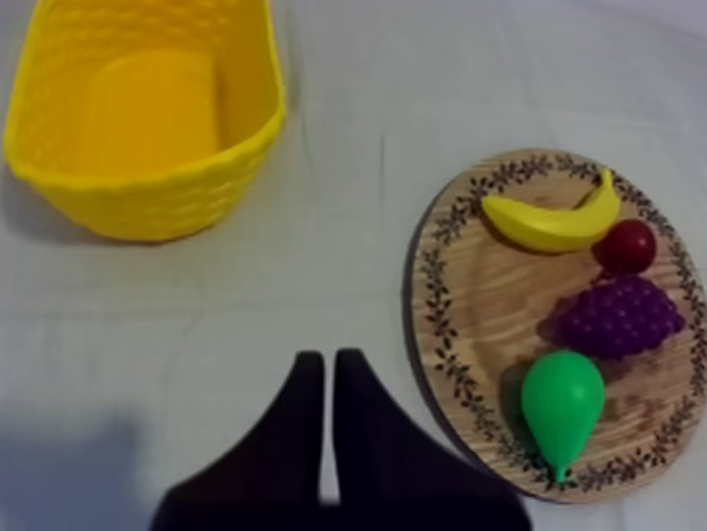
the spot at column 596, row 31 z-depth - 62 centimeters
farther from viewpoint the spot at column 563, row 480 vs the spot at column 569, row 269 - the spot at column 569, row 269
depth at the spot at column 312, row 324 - 41 centimeters
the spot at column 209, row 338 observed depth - 39 centimeters
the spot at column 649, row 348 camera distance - 42 centimeters
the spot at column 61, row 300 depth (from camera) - 38 centimeters
